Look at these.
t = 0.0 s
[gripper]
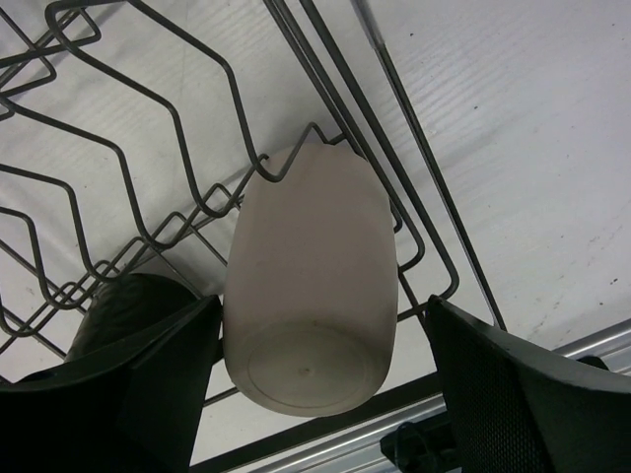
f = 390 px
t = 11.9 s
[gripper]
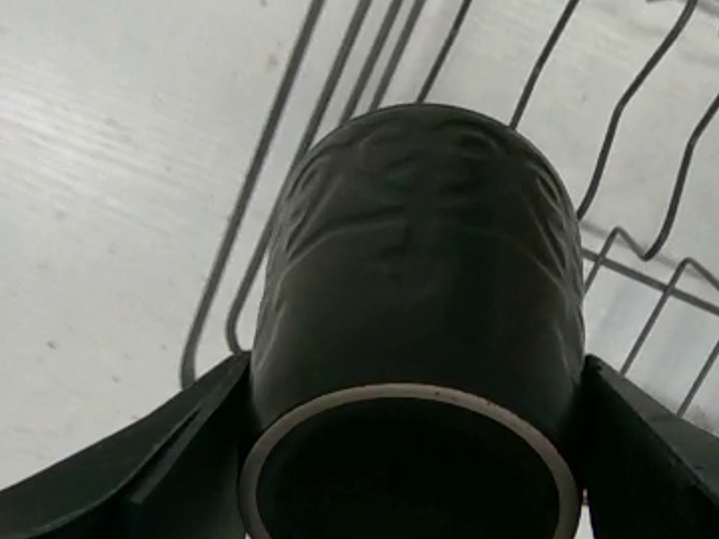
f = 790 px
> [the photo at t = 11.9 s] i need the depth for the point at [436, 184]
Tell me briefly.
Roughly 13.5cm.
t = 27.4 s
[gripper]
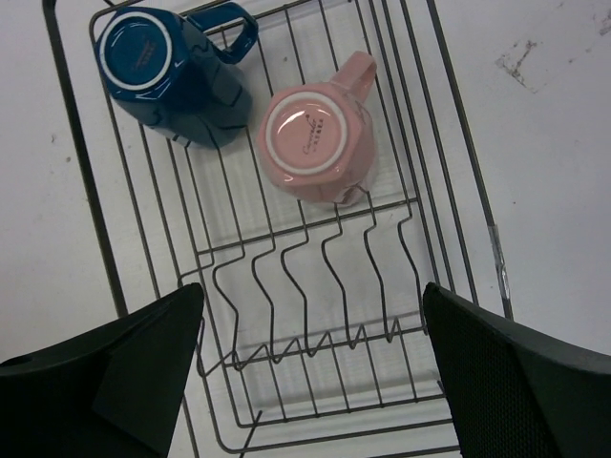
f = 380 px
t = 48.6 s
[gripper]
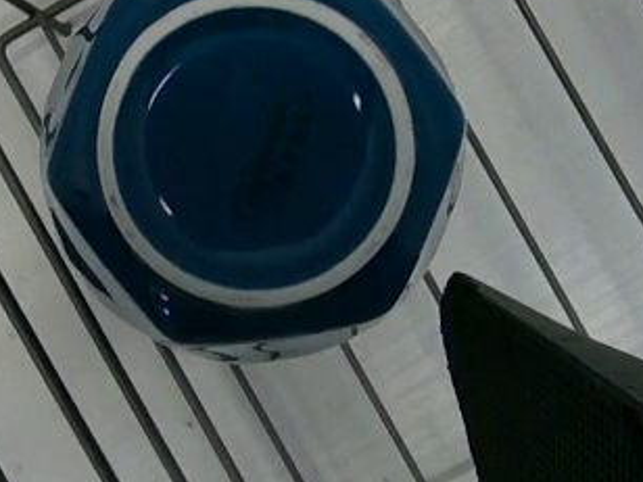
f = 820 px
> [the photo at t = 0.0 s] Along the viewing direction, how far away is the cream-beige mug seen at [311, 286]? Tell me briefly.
11.7cm or so.
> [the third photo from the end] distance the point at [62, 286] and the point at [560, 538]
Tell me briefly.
I get 28.9cm.
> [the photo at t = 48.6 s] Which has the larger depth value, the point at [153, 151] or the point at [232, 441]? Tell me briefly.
I think the point at [232, 441].
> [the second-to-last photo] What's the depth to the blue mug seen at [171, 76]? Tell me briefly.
Roughly 22.6cm.
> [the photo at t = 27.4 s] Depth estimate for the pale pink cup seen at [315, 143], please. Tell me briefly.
That's 21.4cm.
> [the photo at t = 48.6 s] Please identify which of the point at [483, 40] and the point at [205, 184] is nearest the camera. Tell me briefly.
The point at [205, 184] is the nearer one.
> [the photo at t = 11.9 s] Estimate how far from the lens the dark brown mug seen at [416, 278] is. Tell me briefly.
It's 11.9cm away.
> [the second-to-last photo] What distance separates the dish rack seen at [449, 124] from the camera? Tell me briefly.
Somewhere near 33.1cm.
